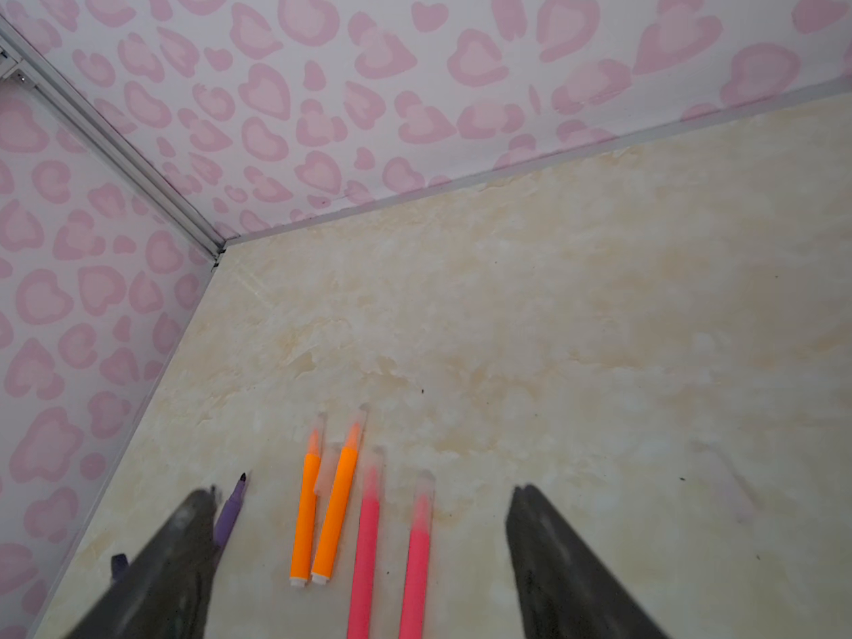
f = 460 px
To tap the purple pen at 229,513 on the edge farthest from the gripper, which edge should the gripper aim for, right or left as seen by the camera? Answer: left
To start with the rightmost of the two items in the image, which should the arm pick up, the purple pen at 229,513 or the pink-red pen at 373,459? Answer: the pink-red pen
